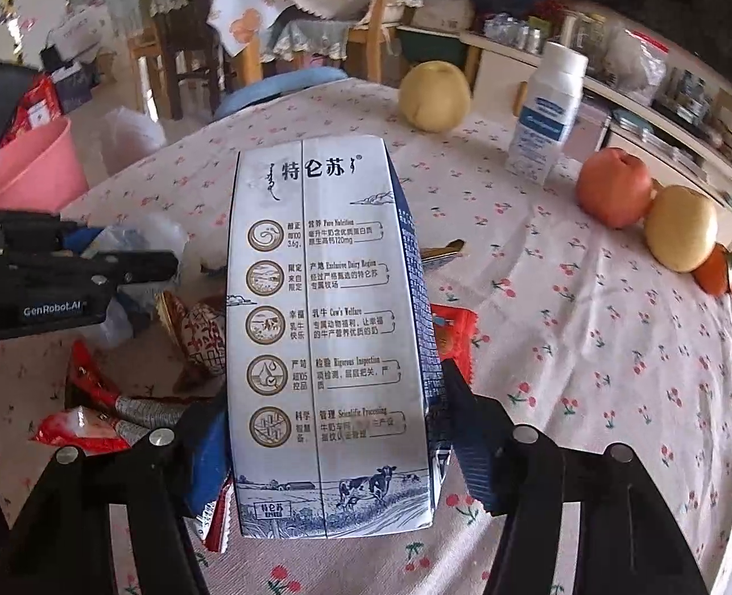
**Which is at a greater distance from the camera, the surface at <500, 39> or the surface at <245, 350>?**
The surface at <500, 39>.

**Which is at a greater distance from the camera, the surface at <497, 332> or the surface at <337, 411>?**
The surface at <497, 332>.

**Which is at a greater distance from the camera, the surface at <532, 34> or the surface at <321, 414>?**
The surface at <532, 34>.

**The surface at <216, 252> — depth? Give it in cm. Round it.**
21 cm.

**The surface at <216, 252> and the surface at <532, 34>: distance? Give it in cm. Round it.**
128 cm.

